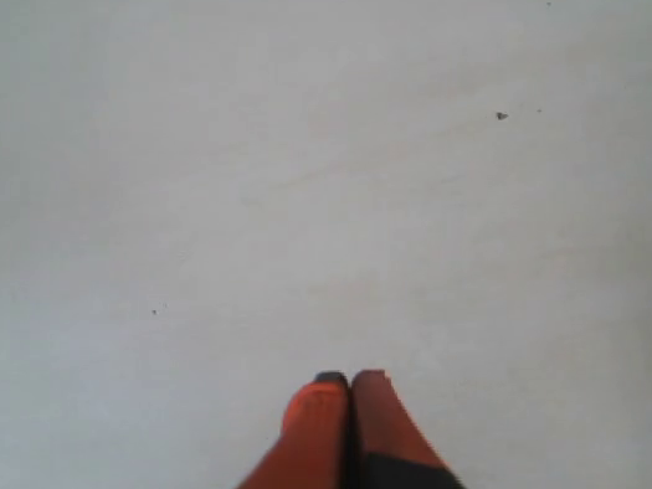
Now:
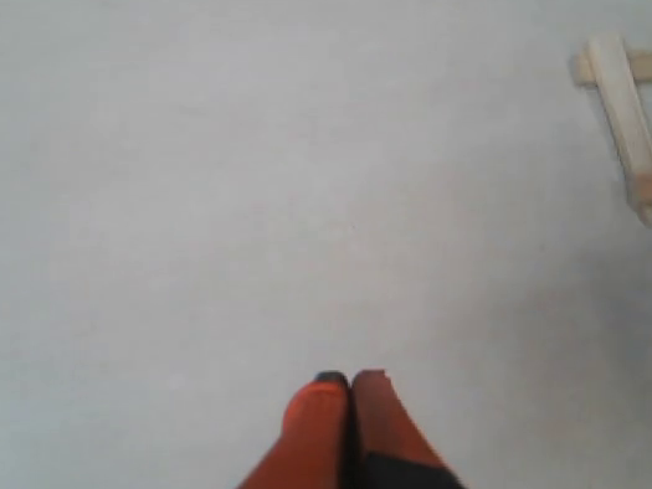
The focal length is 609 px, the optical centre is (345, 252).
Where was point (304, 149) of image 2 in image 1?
[416, 324]
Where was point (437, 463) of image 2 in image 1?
on the gripper
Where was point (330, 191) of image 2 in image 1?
[439, 364]
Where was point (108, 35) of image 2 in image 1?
[258, 230]
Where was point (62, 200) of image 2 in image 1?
[216, 370]
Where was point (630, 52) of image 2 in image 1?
out of view
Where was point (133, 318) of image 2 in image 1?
hidden
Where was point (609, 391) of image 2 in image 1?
out of view
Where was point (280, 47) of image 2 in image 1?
[399, 230]
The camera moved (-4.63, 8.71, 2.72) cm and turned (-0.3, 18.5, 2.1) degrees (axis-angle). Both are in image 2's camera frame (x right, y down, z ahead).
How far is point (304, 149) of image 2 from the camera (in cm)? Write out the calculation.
In image 1: (416, 324)
Lens distortion: small
Corrected for the turn = (416, 324) rotated by (0.3, -18.5, -2.1) degrees = (220, 323)
Shift in y = 323 − 149 = 174 px
Pixels from centre = 323 − 252 = 71 px
Depth = (focal length × move down − pixels from centre × move ahead) ÷ shift = (609 × 8.71 − 71 × 2.72) ÷ 174 = (5304.39 − 193.12) ÷ 174 = 5111.27 ÷ 174 = 29.4 cm
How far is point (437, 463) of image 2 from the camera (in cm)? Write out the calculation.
In image 1: it moves with the camera, so can't triangulate
Depth ≈ 8.4 cm
